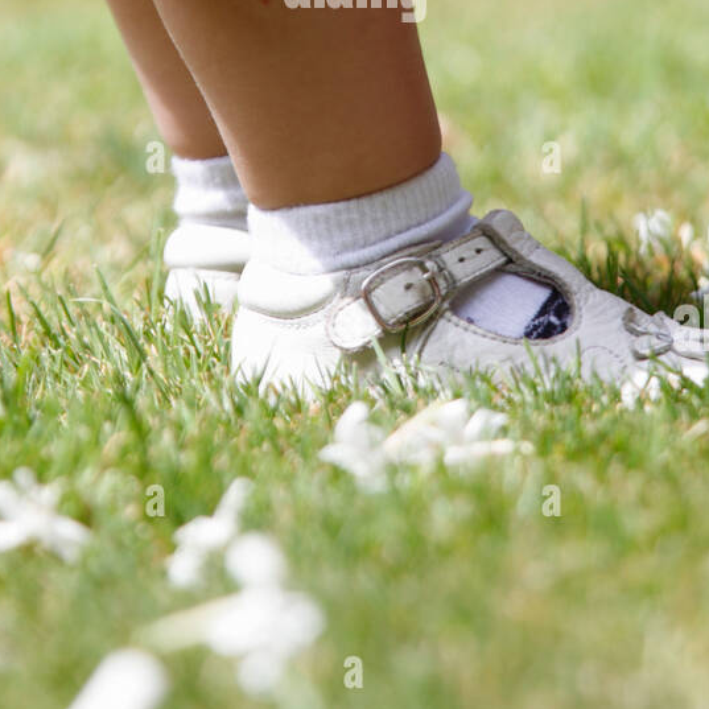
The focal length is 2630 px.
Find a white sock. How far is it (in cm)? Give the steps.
Position in the image: (395, 233)
Edge pixels: (252, 207), (564, 299)
Span in pixels = sqrt((564 - 252)^2 + (299 - 207)^2) = 325 px
Actual span ≈ 8.9 cm
Distance = focal length * actual span / span in pixels = 2630 * 8.9 / 325 = 72.0 cm
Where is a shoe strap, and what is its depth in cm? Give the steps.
Position in the image: (415, 287)
Edge pixels: (330, 334), (502, 240)
Span in pixels = sqrt((502 - 330)^2 + (334 - 240)^2) = 196 px
Actual span ≈ 5.3 cm
Distance = focal length * actual span / span in pixels = 2630 * 5.3 / 196 = 71.1 cm
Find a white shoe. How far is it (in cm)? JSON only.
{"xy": [441, 337], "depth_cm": 72.2}
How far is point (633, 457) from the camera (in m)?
0.649
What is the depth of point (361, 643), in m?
0.569
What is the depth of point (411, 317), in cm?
71.8
